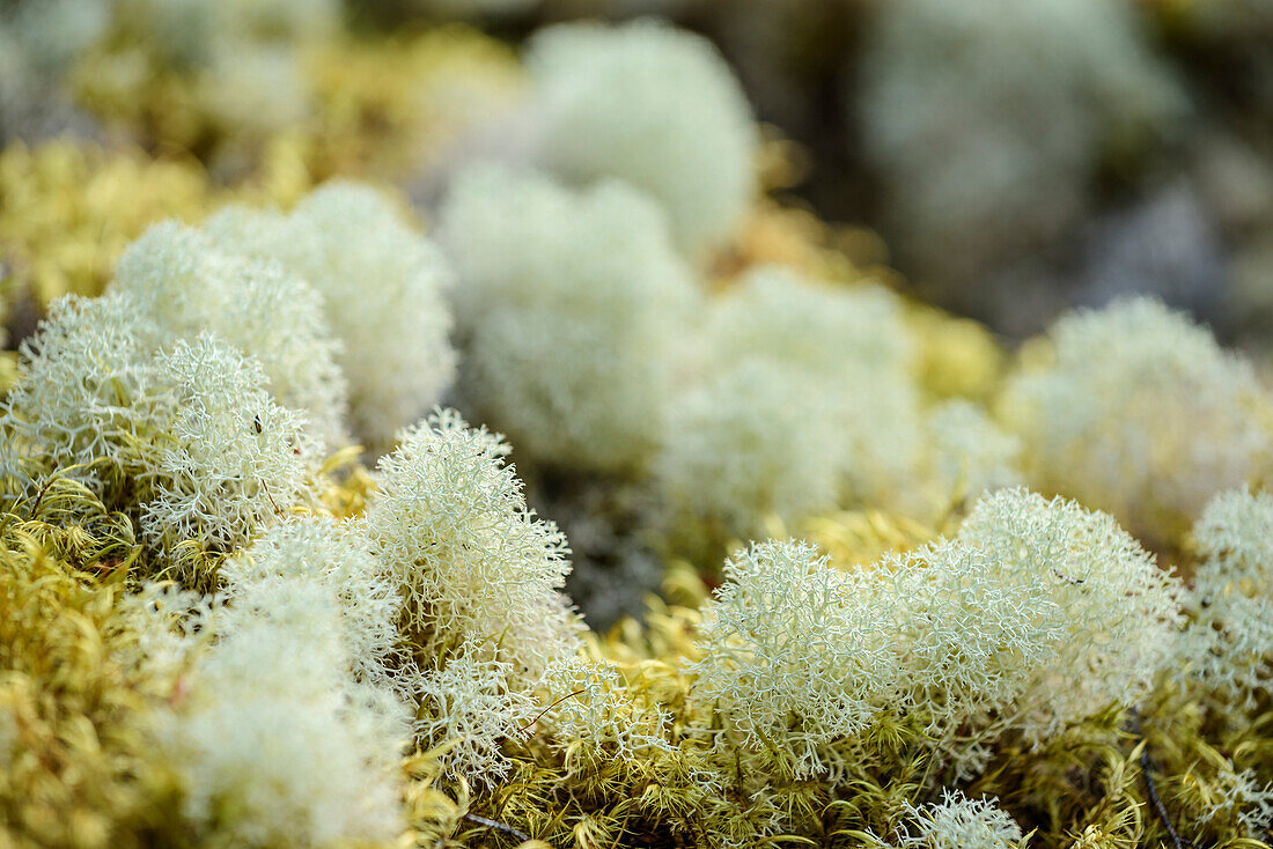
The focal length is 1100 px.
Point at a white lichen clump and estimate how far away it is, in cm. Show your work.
Location: (964, 673)
Edges: (697, 670), (1178, 597)
Apparent span = √((1178 − 697)² + (670 − 597)²) = 487 px
Real span ≈ 11.5 cm
Distance from the camera = focal length × real span / apparent span = 1100 × 11.5 / 487 = 26.0 cm
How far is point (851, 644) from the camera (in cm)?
25.5
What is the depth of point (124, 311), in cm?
27.5
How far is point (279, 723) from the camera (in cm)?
19.8
